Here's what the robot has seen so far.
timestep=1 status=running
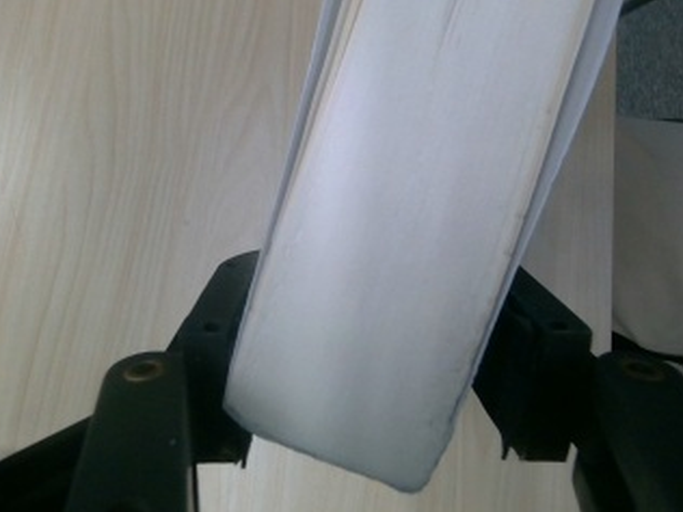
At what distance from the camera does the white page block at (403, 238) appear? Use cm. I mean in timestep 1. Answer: Around 7.1 cm.
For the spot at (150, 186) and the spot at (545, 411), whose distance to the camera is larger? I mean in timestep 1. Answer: The spot at (150, 186) is more distant.
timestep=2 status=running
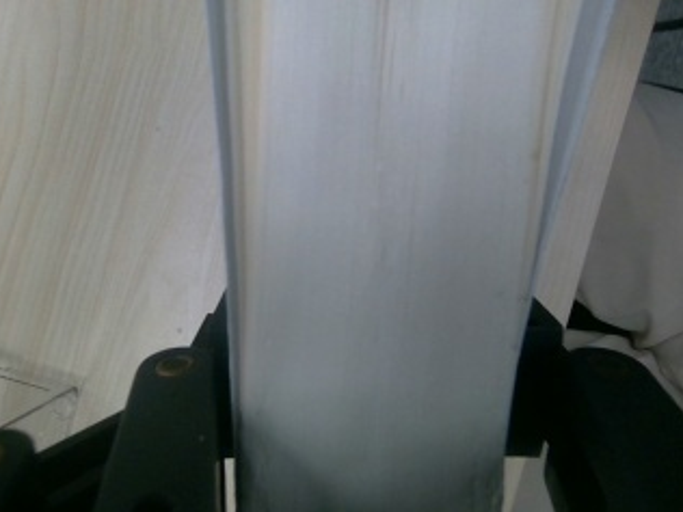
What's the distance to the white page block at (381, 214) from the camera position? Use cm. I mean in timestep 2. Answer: Maybe 6.5 cm.
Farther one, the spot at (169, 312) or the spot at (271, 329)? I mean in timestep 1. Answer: It's the spot at (169, 312).
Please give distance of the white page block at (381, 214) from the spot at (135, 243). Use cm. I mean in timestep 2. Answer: I get 26.6 cm.
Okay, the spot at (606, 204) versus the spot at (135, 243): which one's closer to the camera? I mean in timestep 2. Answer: The spot at (135, 243), by the look of it.
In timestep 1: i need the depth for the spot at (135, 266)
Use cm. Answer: Around 31.6 cm.
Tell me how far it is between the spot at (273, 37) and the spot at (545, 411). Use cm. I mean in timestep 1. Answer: That's roughly 33.7 cm.
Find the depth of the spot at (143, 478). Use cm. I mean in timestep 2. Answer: 5.0 cm or so.
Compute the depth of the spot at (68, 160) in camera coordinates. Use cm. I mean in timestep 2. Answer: The spot at (68, 160) sits about 29.1 cm away.
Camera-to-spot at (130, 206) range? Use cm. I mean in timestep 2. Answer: It's 29.2 cm away.
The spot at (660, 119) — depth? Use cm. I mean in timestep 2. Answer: That's 37.7 cm.
